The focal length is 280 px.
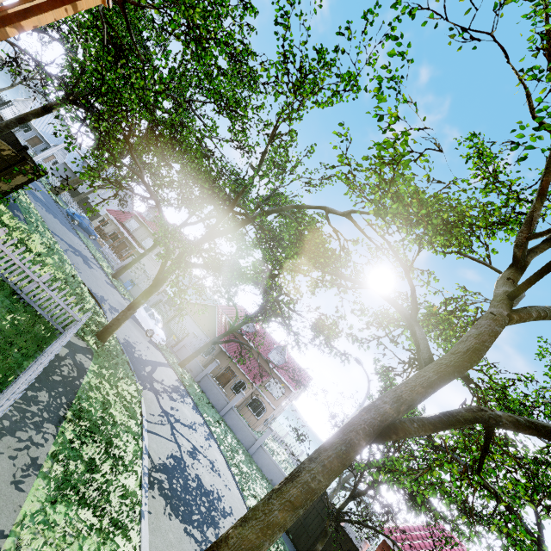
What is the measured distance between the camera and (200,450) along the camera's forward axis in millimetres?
13133

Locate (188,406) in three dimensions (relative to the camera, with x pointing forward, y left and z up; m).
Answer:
(16.84, 5.34, -8.03)

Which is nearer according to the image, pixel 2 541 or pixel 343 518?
pixel 2 541

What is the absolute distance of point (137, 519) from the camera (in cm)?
645

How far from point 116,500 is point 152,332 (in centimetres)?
1633

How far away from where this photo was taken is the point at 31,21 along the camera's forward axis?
203 cm

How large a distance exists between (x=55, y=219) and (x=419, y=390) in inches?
1190

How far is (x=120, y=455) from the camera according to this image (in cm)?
755

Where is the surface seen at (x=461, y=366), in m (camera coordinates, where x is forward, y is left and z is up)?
(4.52, -3.06, -1.49)

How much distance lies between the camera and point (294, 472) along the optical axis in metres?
4.14

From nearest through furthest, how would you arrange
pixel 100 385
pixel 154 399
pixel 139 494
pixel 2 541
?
pixel 2 541
pixel 139 494
pixel 100 385
pixel 154 399

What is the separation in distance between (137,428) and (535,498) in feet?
40.6

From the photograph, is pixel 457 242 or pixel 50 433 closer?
pixel 50 433

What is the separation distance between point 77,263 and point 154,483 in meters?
17.1

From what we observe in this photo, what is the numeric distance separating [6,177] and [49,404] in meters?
12.8

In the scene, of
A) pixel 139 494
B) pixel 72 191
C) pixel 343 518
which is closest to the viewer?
pixel 139 494

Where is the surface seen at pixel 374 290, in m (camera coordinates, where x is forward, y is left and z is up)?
(8.72, -3.15, -0.48)

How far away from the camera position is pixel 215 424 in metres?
19.3

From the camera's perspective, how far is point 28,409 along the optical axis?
5871 mm

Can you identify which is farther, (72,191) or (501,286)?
(72,191)

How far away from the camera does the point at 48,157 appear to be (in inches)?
1877

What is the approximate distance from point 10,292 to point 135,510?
7.28m

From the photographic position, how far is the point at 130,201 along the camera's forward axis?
55125 millimetres
